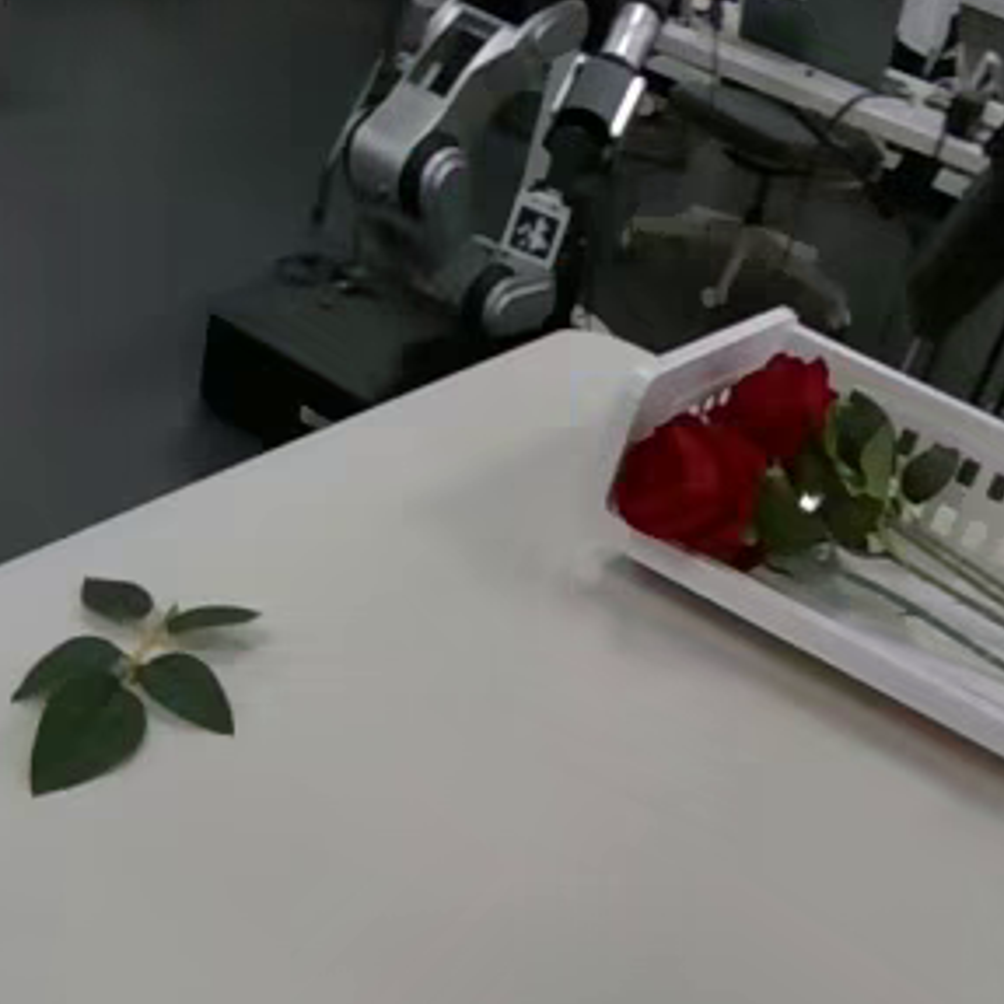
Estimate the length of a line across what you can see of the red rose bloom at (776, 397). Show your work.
Actual span ≈ 6.0 cm
Edges: (748, 375), (819, 432)
Span in pixels = √((819 − 748)² + (432 − 375)²) = 91 px
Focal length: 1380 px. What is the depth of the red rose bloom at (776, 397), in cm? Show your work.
Depth = focal length × actual span / span in pixels = 1380 × 6.0 / 91 = 91.0 cm
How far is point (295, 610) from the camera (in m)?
0.727
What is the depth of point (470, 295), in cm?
242.4
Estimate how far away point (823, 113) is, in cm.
293.5
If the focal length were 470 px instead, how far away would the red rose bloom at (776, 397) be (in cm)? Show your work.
Depth = focal length × actual span / span in pixels = 470 × 6.0 / 91 = 31.0 cm
